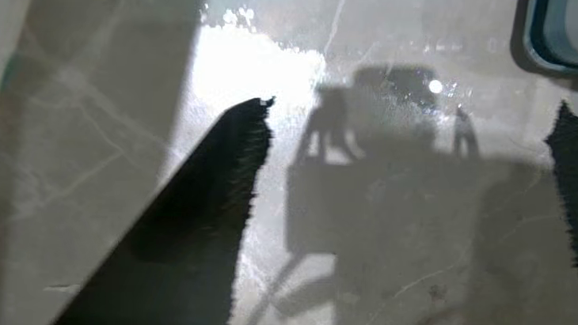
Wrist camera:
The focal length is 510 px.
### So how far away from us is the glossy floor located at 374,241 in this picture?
Approx. 275mm

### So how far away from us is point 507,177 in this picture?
Approx. 266mm

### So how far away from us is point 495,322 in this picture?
Approx. 282mm

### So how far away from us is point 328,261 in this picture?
Approx. 278mm

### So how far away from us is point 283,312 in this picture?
Approx. 284mm

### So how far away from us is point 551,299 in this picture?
Approx. 279mm

